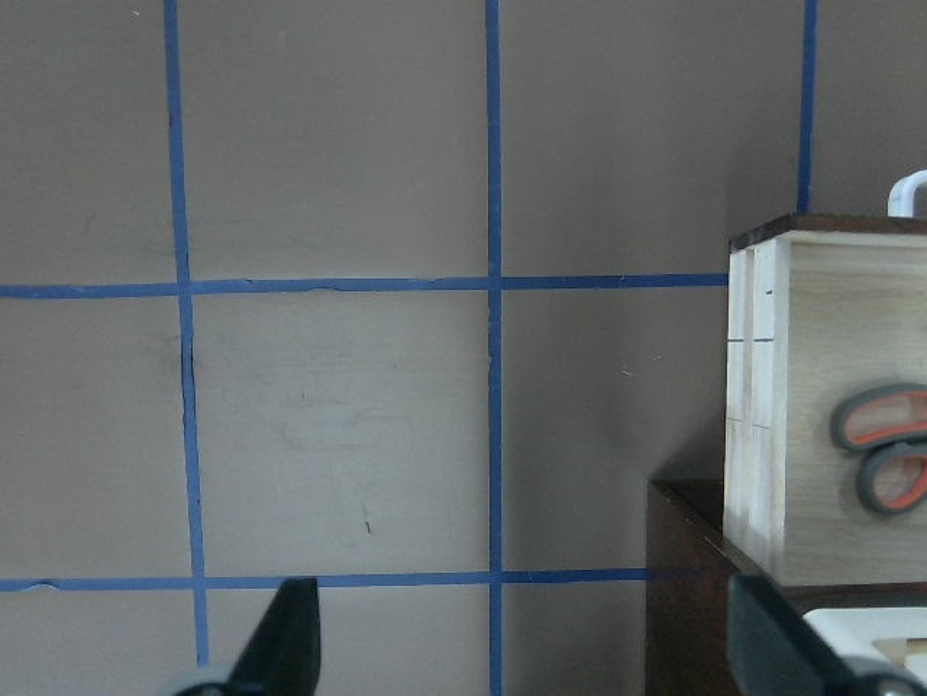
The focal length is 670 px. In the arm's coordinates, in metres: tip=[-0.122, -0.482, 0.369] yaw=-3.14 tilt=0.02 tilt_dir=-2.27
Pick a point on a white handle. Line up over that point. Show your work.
White handle: at (905, 187)
Spot straight below the gripper: (477, 379)
Offset right in the picture: about 0.243 m
Offset up in the picture: about 0.128 m
Picture right, in the arm's axes = (cos(yaw), sin(yaw)) = (cos(-3.14), sin(-3.14)) = (-1.000, -0.002)
Picture up, in the arm's axes = (-sin(yaw), cos(yaw)) = (0.002, -1.000)
Move = offset right * picture right + offset up * picture up = 0.243 * (-1.000, -0.002) + 0.128 * (0.002, -1.000) = (-0.243, -0.128) m
Goal = tip + move = (-0.122, -0.482) + (-0.243, -0.128) = (-0.365, -0.610) m
Distance to move = sqrt((-0.243)^2 + (-0.128)^2) = 0.275 m
Lined up to begin with (within 0.02 m)? 0.275 >= 0.02, so no
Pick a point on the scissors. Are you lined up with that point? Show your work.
Scissors: at (879, 424)
Spot straight below the gripper: (477, 379)
Offset right in the picture: about 0.248 m
Offset up in the picture: about -0.014 m
Picture right, in the arm's axes = (cos(yaw), sin(yaw)) = (cos(-3.14), sin(-3.14)) = (-1.000, -0.002)
Picture up, in the arm's axes = (-sin(yaw), cos(yaw)) = (0.002, -1.000)
Move = offset right * picture right + offset up * picture up = 0.248 * (-1.000, -0.002) + (-0.014) * (0.002, -1.000) = (-0.248, 0.014) m
Goal = tip + move = (-0.122, -0.482) + (-0.248, 0.014) = (-0.370, -0.468) m
Distance to move = sqrt((-0.248)^2 + 0.014^2) = 0.248 m
Lined up (within 0.02 m)? 0.248 >= 0.02, so no
